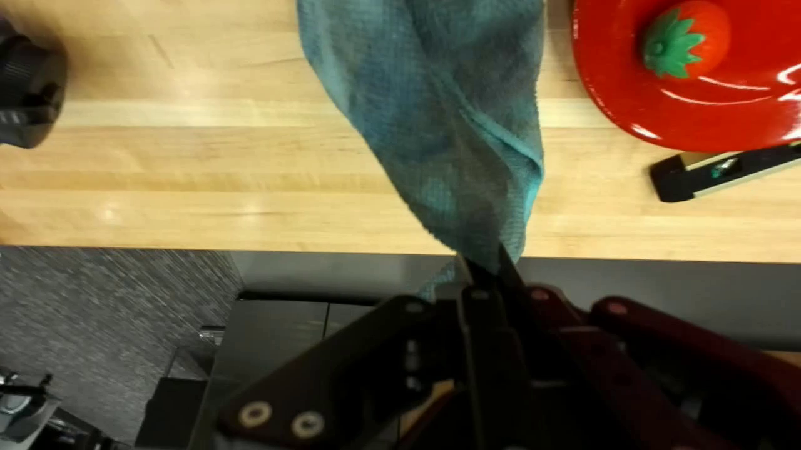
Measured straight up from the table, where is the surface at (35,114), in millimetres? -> Measured up from the table, the surface at (35,114) is at 71 mm.
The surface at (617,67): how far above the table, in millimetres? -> The surface at (617,67) is 19 mm above the table.
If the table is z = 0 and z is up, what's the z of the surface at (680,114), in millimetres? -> Measured up from the table, the surface at (680,114) is at 21 mm.
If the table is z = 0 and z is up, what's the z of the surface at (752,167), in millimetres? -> The surface at (752,167) is 19 mm above the table.
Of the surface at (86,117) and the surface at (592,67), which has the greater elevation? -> The one that's higher is the surface at (592,67).
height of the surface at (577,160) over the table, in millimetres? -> Measured up from the table, the surface at (577,160) is at 0 mm.
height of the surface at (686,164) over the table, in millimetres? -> Relative to the table, the height of the surface at (686,164) is 16 mm.
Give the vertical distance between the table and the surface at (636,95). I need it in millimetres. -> The surface at (636,95) is 21 mm above the table.
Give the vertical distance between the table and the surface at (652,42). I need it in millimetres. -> Relative to the table, the height of the surface at (652,42) is 20 mm.
